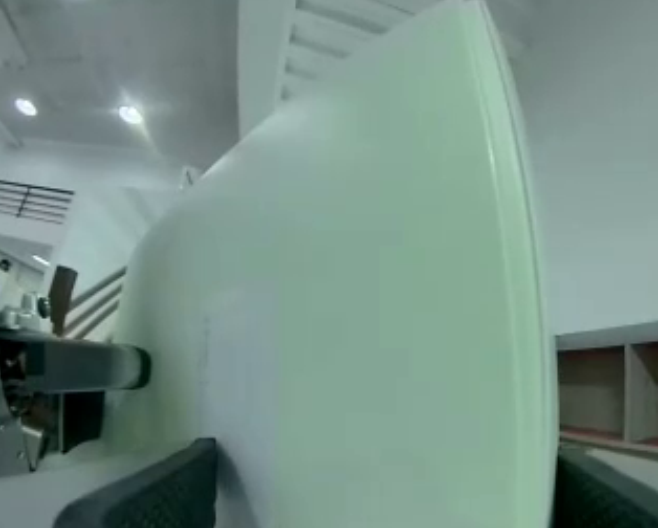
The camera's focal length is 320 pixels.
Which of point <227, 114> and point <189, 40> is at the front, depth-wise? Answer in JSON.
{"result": "point <189, 40>"}
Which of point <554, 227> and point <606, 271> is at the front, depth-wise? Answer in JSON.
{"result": "point <606, 271>"}
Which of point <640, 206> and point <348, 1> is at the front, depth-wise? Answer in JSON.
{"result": "point <640, 206>"}
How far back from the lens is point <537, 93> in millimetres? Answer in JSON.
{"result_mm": 1096}
